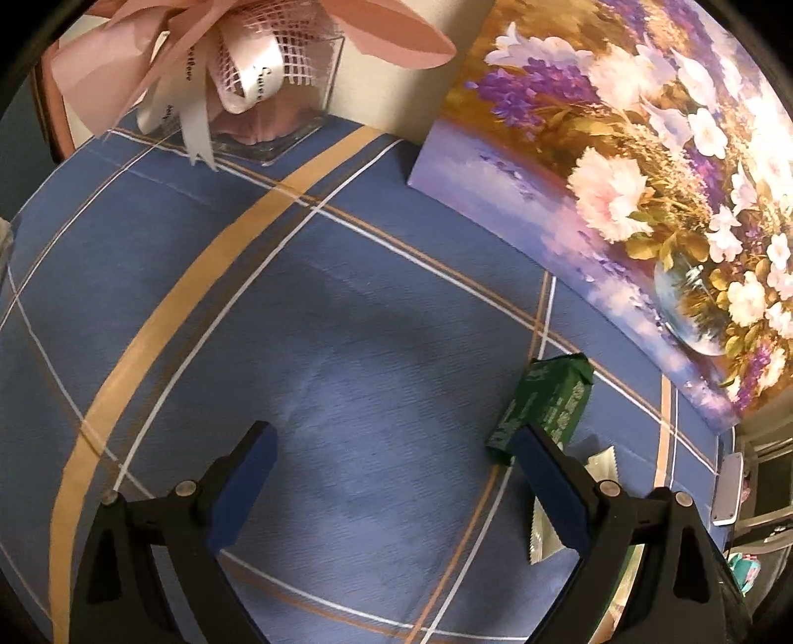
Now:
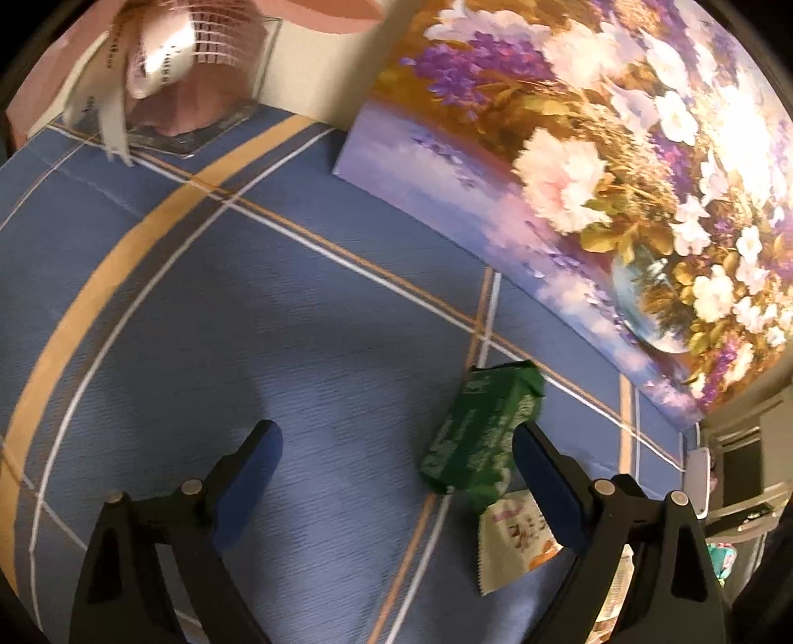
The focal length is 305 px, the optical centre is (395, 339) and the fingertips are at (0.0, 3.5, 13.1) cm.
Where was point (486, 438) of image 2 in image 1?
[545, 415]
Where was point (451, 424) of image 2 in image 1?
[515, 405]
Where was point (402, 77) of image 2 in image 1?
[467, 99]
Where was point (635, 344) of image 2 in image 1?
[675, 345]
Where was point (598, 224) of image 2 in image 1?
[641, 233]
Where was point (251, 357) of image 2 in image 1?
[345, 344]
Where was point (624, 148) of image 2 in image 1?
[663, 164]
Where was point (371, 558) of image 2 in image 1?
[441, 520]
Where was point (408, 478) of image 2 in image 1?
[477, 451]
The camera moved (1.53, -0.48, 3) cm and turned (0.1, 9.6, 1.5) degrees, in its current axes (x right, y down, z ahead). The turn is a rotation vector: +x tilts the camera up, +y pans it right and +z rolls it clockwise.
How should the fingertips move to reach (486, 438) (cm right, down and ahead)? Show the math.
In image 1: (545, 415)
Lens distortion: large, but it mostly cancels out here
Without the rotation = (545, 415) rotated by (-0.1, -9.6, -1.5) degrees = (488, 408)
Shift in y = 408 − 438 = -30 px
Pixels from centre = 408 − 339 = 69 px
Depth = (focal length × move down − pixels from centre × move ahead) ÷ shift = (305 × (-0.48) − 69 × 3) ÷ (-30) = (-146.4 − 207) ÷ (-30) = -353.4 ÷ (-30) = 11.8 cm
Right of the camera ≈ 3.8 cm
Down from the camera ≈ 4.1 cm
From the fingertips = (right, down, depth) − fingertips = (3.8, 4.1, 11.8) − (0.0, 3.5, 13.1) = (3.8, 0.6, -1.3) cm
Between the fingers? maybe
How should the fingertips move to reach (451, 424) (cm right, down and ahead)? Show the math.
In image 1: (515, 405)
Lens distortion: too large to triangulate
Depth by eye ≈ 15.4 cm
Right of the camera ≈ 2.9 cm
Down from the camera ≈ 4.5 cm
From the fingertips = (right, down, depth) − fingertips = (2.9, 4.5, 15.4) − (0.0, 3.5, 13.1) = (2.9, 1.0, 2.3) cm
Between the fingers? no
